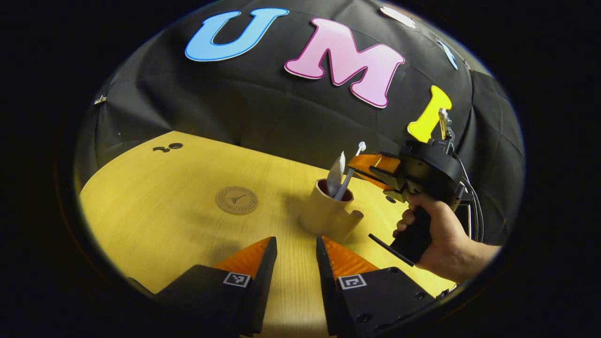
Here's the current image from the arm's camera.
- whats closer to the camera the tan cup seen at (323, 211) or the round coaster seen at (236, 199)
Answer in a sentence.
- Weighing the tan cup seen at (323, 211) against the round coaster seen at (236, 199) for camera distance, the nearer is the tan cup.
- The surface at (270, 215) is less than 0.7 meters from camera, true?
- Yes.
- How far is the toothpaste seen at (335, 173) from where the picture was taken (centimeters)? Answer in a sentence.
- Along the camera's viewing axis, the toothpaste seen at (335, 173) is 25 centimeters out.
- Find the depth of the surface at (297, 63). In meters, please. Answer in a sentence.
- The range from the camera to the surface at (297, 63) is 0.32 meters.
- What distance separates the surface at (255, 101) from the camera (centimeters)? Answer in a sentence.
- The z-distance from the camera to the surface at (255, 101) is 40 centimeters.
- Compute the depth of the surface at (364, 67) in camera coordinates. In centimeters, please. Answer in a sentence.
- Relative to the camera, the surface at (364, 67) sits at a depth of 32 centimeters.
